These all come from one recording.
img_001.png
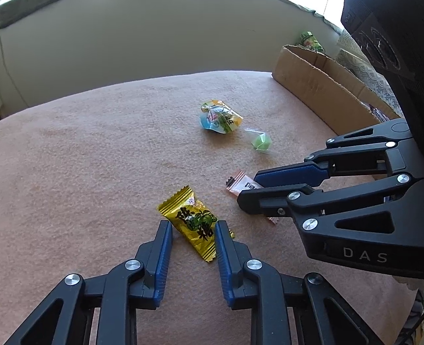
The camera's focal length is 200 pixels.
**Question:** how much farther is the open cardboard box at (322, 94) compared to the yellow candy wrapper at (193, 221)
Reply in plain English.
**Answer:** 0.112 m farther.

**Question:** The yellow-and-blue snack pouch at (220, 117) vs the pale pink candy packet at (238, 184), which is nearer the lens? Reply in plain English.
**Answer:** Looks like the pale pink candy packet.

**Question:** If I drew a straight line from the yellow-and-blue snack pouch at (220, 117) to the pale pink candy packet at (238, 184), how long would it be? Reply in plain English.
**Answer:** Estimated: 0.068 m.

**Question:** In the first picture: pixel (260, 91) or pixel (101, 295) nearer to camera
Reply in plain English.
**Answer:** The closer one is pixel (101, 295).

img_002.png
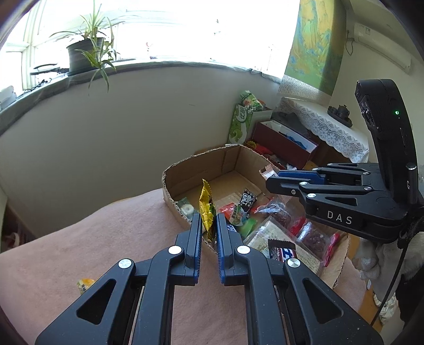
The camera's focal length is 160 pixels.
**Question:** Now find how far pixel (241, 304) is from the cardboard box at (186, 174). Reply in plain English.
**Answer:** Approximately 0.202 m.

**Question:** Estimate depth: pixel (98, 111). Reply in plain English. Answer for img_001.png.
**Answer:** I'd estimate 0.180 m.

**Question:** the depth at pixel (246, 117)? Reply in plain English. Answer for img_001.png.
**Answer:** I'd estimate 0.217 m.

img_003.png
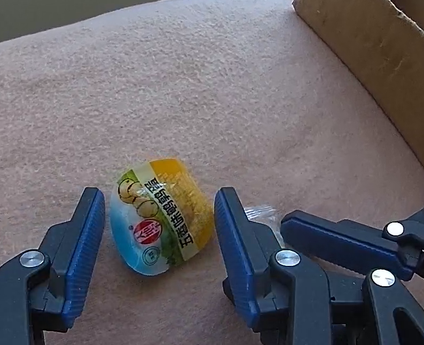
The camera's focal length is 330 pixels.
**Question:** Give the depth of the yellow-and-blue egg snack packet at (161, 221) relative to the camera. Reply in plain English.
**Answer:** Roughly 0.111 m.

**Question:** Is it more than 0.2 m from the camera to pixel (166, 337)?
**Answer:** No.

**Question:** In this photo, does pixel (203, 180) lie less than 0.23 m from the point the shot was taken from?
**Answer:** Yes.

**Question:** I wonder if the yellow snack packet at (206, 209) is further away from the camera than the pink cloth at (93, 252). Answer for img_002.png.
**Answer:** No.

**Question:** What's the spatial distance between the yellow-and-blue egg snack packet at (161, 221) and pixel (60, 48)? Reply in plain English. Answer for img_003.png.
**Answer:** I get 0.109 m.

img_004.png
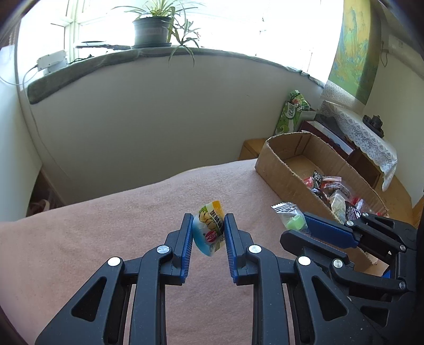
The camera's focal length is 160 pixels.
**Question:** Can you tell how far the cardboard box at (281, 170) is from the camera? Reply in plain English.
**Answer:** Estimated at 0.214 m.

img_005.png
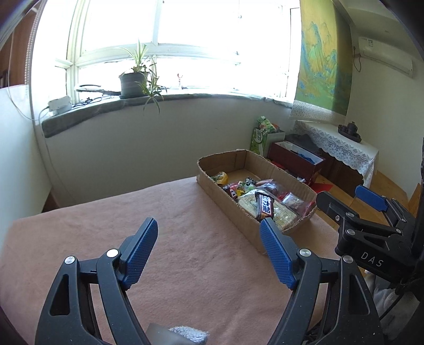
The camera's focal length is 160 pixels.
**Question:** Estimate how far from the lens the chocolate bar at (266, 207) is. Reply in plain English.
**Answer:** Somewhere near 0.254 m.

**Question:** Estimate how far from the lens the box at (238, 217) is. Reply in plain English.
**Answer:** About 0.272 m.

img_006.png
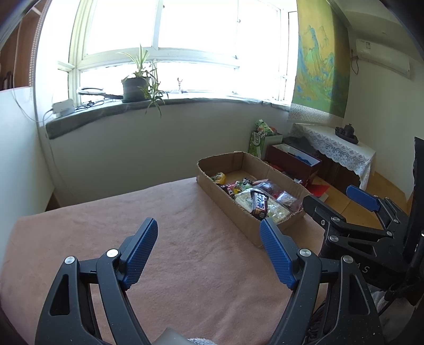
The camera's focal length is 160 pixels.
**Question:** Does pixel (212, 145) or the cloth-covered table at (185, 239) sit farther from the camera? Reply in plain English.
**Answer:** Pixel (212, 145), it's more distant.

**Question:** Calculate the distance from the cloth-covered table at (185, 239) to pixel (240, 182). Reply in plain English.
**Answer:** It's about 0.200 m.

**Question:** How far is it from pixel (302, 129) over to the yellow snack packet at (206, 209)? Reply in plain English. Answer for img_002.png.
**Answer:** Straight line: 1.036 m.

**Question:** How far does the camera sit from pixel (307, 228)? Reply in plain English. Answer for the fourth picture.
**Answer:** Around 0.111 m.

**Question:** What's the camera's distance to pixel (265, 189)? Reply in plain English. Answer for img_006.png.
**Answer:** 0.373 m or so.

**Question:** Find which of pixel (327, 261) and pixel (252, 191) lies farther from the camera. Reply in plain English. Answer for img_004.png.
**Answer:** Pixel (252, 191), it's more distant.

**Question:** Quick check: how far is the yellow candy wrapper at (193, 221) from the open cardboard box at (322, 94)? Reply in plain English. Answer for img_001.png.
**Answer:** Around 0.241 m.

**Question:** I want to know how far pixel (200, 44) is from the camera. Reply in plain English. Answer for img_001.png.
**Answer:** Around 0.592 m.

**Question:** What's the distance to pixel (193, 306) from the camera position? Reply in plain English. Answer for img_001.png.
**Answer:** Pixel (193, 306) sits about 0.095 m away.

